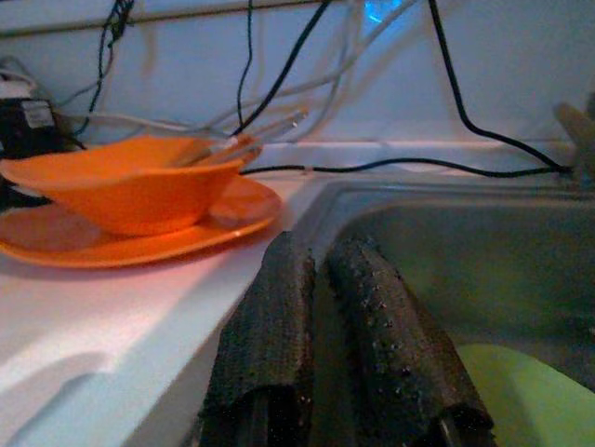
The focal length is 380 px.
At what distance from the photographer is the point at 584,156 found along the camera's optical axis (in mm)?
341

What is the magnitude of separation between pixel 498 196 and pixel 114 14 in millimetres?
507

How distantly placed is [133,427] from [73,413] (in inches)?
1.08

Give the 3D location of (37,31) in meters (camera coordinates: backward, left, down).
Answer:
(-0.536, 0.370, -0.270)

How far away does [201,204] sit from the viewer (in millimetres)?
290

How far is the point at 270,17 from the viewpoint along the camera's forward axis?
0.43 meters

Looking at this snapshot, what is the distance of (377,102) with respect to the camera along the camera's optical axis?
44.2 cm

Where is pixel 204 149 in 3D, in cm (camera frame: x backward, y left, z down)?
(-35.2, 8.5, -6.5)

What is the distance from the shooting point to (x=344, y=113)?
45.7 cm

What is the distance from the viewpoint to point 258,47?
445mm

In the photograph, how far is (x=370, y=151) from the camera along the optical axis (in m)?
0.46

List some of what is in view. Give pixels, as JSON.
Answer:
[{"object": "green plate", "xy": [521, 391]}]

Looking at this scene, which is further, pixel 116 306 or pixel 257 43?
pixel 257 43

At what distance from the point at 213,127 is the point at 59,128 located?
25.0 cm

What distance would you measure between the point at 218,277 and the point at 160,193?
6.9cm

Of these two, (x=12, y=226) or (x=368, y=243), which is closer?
(x=368, y=243)

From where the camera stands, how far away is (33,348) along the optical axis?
0.18 m

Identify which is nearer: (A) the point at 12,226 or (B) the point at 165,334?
(B) the point at 165,334
